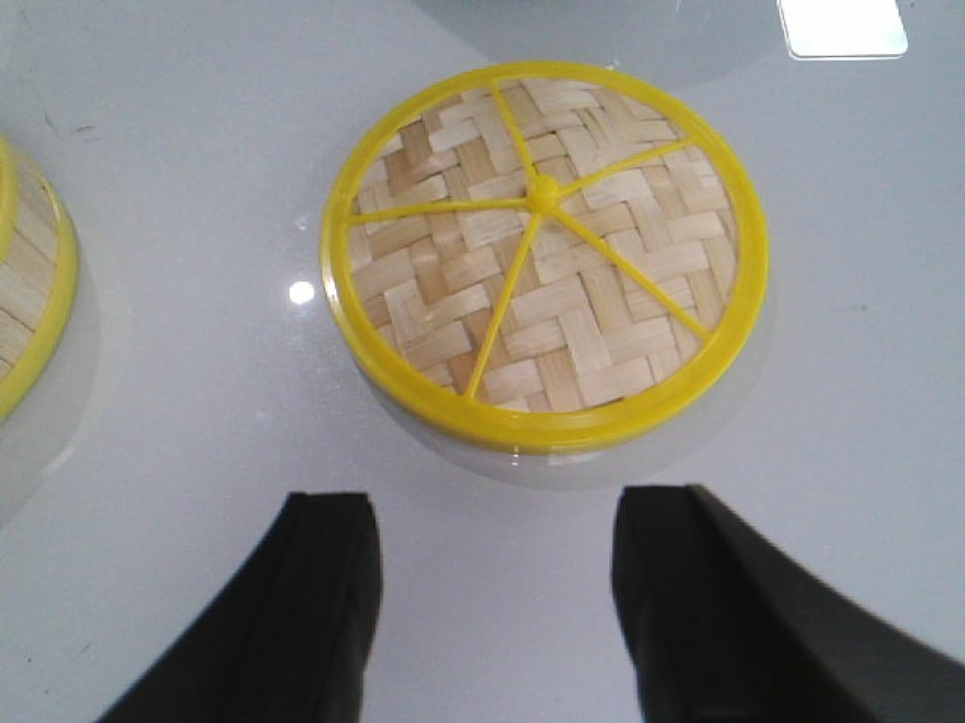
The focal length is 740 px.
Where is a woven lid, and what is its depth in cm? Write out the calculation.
Position in the image: (545, 256)
Edges: (321, 257), (768, 257)
Apparent size = 768 - 321 = 447 px
True size: about 21.7 cm
Depth = focal length * true size / apparent size = 740 * 21.7 / 447 = 35.9 cm
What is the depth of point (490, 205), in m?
0.351
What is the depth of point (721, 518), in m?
0.100
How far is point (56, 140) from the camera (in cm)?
42.4
